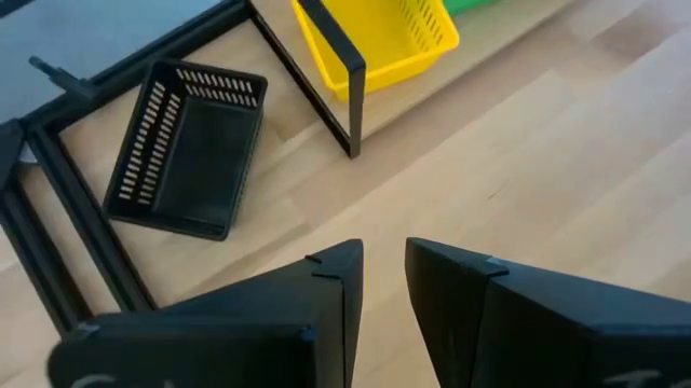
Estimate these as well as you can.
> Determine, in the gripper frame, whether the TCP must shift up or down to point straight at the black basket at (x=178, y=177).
To aim directly at the black basket at (x=178, y=177), the end effector must shift, in its own frame, down.
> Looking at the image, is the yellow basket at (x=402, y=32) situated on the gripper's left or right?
Easy: right.
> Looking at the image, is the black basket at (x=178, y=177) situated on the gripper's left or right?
Easy: left.
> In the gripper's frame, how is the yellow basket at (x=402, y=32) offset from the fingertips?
Move 1.7 inches right, 3.6 inches up and 11.4 inches forward.
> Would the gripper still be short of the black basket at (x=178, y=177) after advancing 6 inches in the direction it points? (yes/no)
yes
